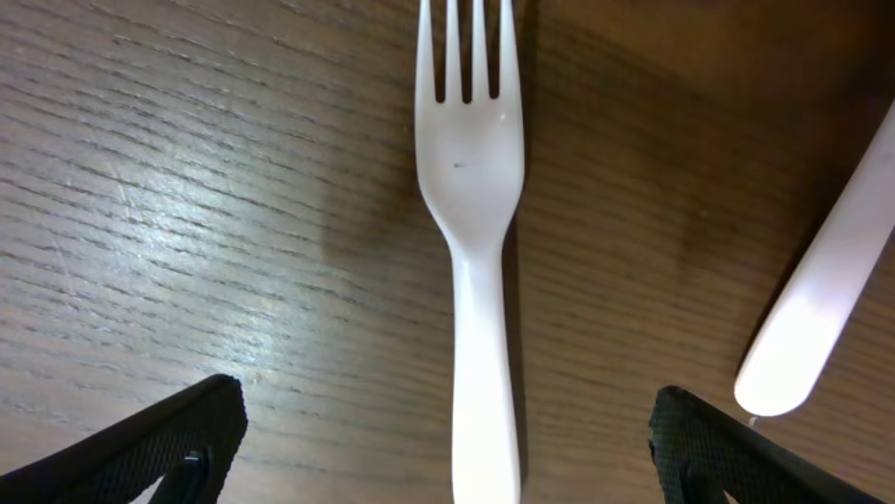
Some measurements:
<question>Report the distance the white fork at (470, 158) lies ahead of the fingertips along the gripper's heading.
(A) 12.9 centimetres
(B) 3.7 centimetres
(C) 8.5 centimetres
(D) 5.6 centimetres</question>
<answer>(B)</answer>
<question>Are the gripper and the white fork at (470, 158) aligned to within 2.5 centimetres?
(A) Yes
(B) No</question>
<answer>(B)</answer>
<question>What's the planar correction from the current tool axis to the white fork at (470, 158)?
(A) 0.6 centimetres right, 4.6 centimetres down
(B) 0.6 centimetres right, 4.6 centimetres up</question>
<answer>(B)</answer>
